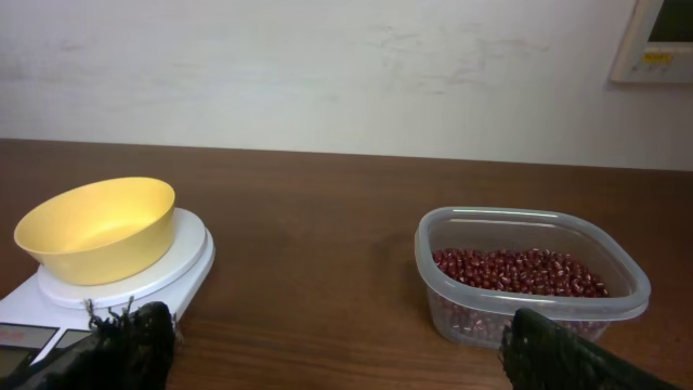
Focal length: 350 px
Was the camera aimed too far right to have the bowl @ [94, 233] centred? Yes.
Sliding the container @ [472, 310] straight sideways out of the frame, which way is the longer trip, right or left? Left.
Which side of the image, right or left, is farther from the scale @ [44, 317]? Right.
